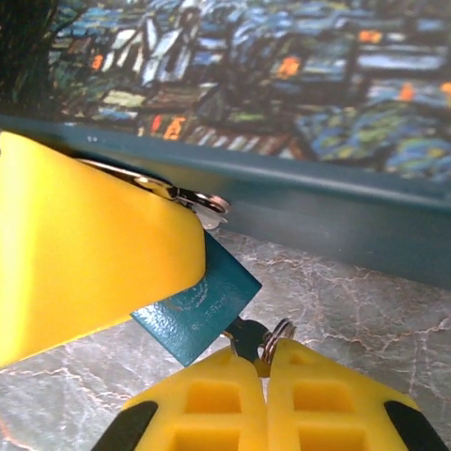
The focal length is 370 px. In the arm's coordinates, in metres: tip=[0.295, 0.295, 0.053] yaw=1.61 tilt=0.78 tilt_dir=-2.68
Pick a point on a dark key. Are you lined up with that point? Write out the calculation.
Dark key: pixel (248, 339)
Going straight down, the gripper lands at: (310, 348)
Gap right in the image ≈ -0.003 m
Gap up in the image ≈ 0.005 m
Image right, in the arm's axes = (cos(yaw), sin(yaw)) = (cos(1.61), sin(1.61)) = (-0.039, 0.999)
Image up, in the arm's axes = (-sin(yaw), cos(yaw)) = (-0.999, -0.039)
Move = gap right · image right + gap up · image up = -0.003 · (-0.039, 0.999) + 0.005 · (-0.999, -0.039) = (-0.005, -0.003) m
New position = tip + move = (0.295, 0.295) + (-0.005, -0.003) = (0.290, 0.292) m
Distance to move = √((-0.005)² + (-0.003)²) = 0.006 m
Lined up (within 0.02 m)? 0.006 < 0.02, so yes
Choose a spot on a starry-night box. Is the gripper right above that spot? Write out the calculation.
Starry-night box: pixel (341, 113)
Going straight down, the gripper lands at: (310, 348)
Gap right in the image ≈ 0.030 m
Gap up in the image ≈ 0.037 m
Image right, in the arm's axes = (cos(yaw), sin(yaw)) = (cos(1.61), sin(1.61)) = (-0.039, 0.999)
Image up, in the arm's axes = (-sin(yaw), cos(yaw)) = (-0.999, -0.039)
Move = gap right · image right + gap up · image up = 0.030 · (-0.039, 0.999) + 0.037 · (-0.999, -0.039) = (-0.038, 0.029) m
New position = tip + move = (0.295, 0.295) + (-0.038, 0.029) = (0.257, 0.324) m
Distance to move = √((-0.038)² + 0.029²) = 0.048 m
Lined up (within 0.02 m)? 0.048 ≥ 0.02, so no
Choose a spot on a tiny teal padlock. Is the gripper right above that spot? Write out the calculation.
Tiny teal padlock: pixel (195, 304)
Going straight down, the gripper lands at: (310, 348)
Gap right in the image ≈ -0.010 m
Gap up in the image ≈ 0.013 m
Image right, in the arm's axes = (cos(yaw), sin(yaw)) = (cos(1.61), sin(1.61)) = (-0.039, 0.999)
Image up, in the arm's axes = (-sin(yaw), cos(yaw)) = (-0.999, -0.039)
Move = gap right · image right + gap up · image up = -0.010 · (-0.039, 0.999) + 0.013 · (-0.999, -0.039) = (-0.013, -0.010) m
New position = tip + move = (0.295, 0.295) + (-0.013, -0.010) = (0.282, 0.285) m
Distance to move = √((-0.013)² + (-0.010)²) = 0.016 m
Lined up (within 0.02 m)? 0.016 < 0.02, so yes
